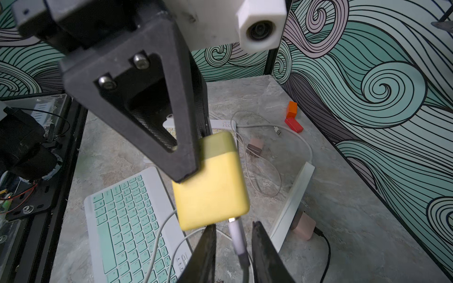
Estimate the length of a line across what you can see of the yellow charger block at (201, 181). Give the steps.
True size ≈ 4.2 cm
Edges: (173, 188), (242, 172)
Size in the image = √((242 - 173)² + (188 - 172)²) = 71 px
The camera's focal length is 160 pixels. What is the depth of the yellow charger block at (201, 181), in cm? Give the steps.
Depth = focal length × true size / size in the image = 160 × 4.2 / 71 = 9.5 cm
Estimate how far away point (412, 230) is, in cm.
39.1
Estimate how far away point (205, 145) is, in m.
0.098
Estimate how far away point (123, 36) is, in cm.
8.4
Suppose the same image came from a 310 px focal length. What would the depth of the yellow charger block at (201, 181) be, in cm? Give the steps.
Depth = focal length × true size / size in the image = 310 × 4.2 / 71 = 18.3 cm
